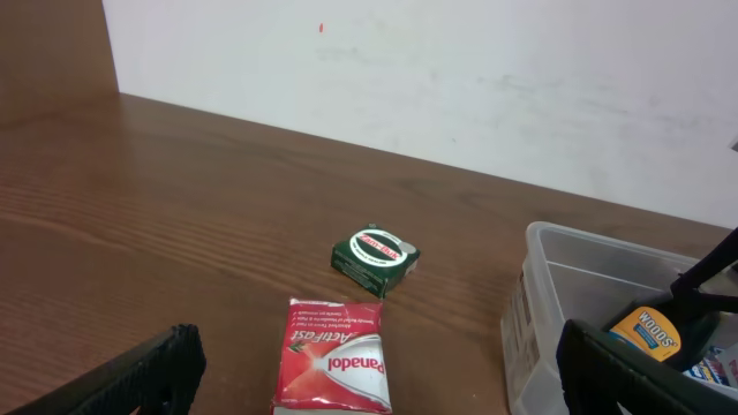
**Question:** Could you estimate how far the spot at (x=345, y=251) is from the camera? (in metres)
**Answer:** around 0.35 m

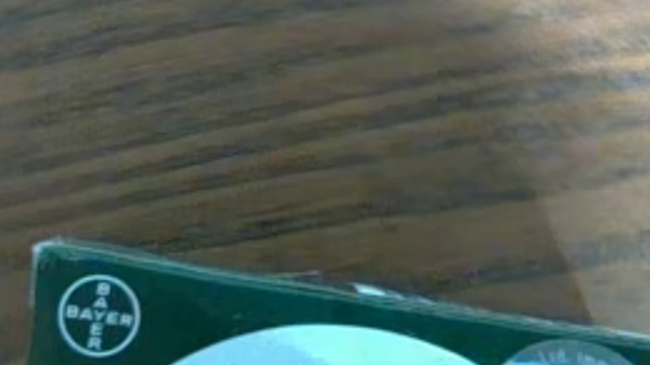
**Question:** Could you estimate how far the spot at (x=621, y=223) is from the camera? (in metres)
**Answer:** around 0.10 m

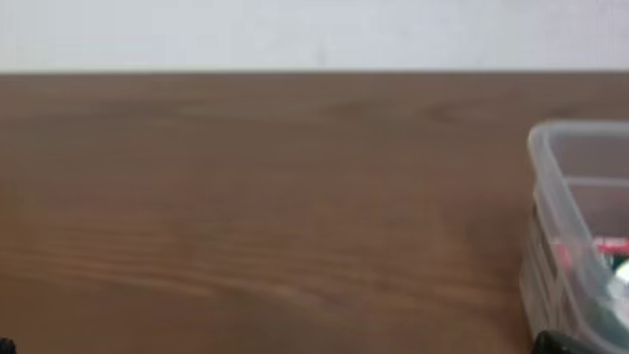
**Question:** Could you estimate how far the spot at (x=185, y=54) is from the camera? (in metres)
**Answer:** around 0.61 m

